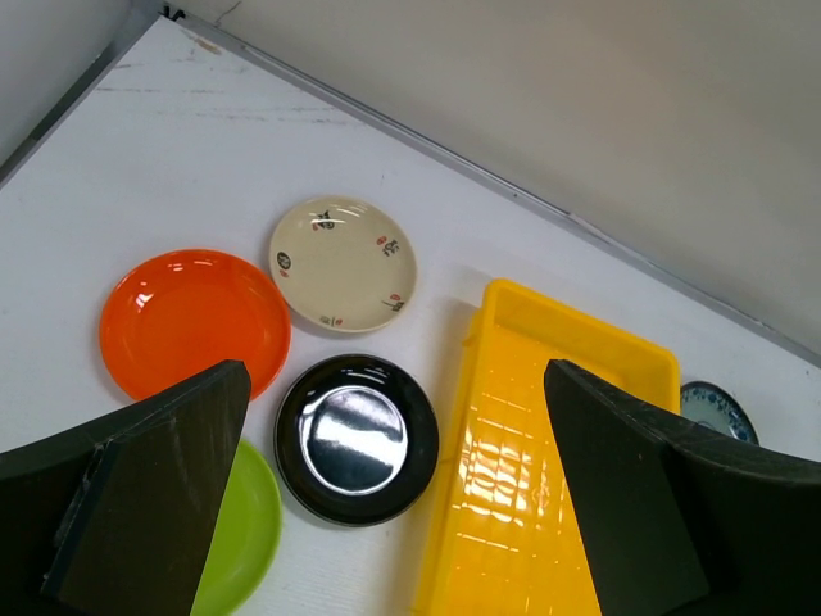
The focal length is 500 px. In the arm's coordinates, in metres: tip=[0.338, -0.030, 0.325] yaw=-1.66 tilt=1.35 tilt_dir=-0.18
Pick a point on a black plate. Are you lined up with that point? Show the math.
Black plate: pixel (357, 440)
Where the gripper would land if lowered vertically: (269, 484)
Offset right in the picture ≈ 0.074 m
Offset up in the picture ≈ 0.042 m
Picture right, in the arm's axes = (cos(yaw), sin(yaw)) = (cos(-1.66), sin(-1.66)) = (-0.089, -0.996)
Picture up, in the arm's axes = (-sin(yaw), cos(yaw)) = (0.996, -0.089)
Move = offset right × picture right + offset up × picture up = 0.074 × (-0.089, -0.996) + 0.042 × (0.996, -0.089) = (0.035, -0.077) m
Target = tip + move = (0.338, -0.030) + (0.035, -0.077) = (0.373, -0.107) m
Length of the move = √(0.035² + (-0.077)²) = 0.085 m
Lined up (within 0.02 m)? 0.085 ≥ 0.02, so no
